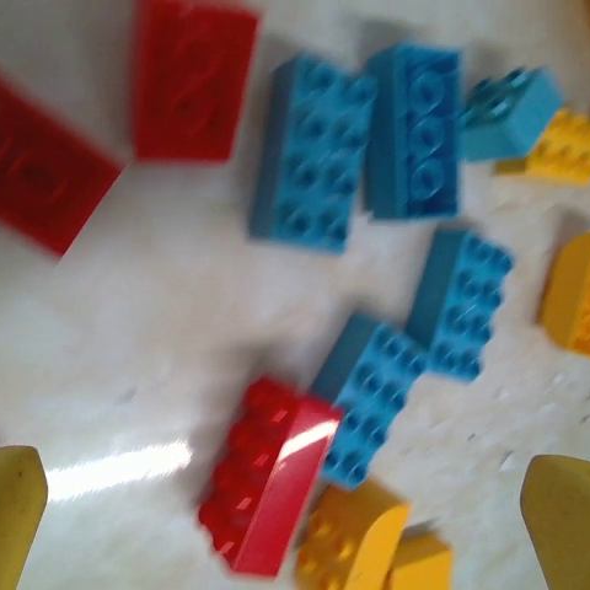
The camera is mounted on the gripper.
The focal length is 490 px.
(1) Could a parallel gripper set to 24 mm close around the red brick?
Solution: no
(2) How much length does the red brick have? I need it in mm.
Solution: 63
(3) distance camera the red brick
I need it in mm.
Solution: 163
